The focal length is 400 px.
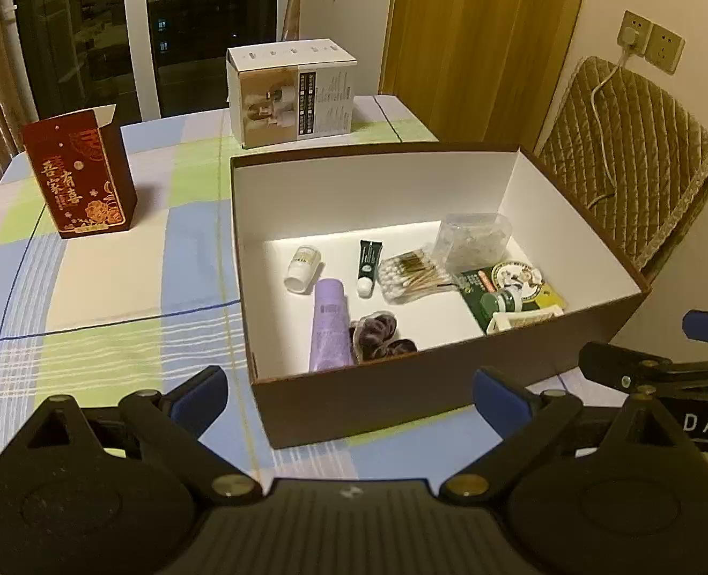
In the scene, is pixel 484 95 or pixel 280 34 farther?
pixel 280 34

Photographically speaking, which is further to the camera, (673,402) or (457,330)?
(457,330)

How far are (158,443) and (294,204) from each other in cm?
37.5

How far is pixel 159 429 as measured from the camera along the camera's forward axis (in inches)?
2.98

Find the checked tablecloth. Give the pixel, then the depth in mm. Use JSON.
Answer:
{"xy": [92, 275], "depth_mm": 398}

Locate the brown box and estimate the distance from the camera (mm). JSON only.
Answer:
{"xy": [360, 409], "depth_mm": 272}

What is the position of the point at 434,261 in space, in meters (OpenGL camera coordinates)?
(0.088, 0.028, -0.433)

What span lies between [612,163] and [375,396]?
2.560 feet

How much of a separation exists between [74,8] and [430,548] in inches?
81.81

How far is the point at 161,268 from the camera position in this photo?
1.364ft

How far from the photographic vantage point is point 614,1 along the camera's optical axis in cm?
58.8

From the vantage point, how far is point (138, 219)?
1.522 feet

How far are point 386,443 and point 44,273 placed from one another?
1.451ft

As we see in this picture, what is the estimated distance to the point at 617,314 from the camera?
0.968 feet

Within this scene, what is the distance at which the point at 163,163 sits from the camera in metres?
0.546

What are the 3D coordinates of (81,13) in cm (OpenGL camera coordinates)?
(-122.8, 121.6, -115.4)

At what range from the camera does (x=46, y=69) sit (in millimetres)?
1228

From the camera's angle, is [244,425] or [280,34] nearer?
[244,425]

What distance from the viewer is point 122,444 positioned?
0.083 metres
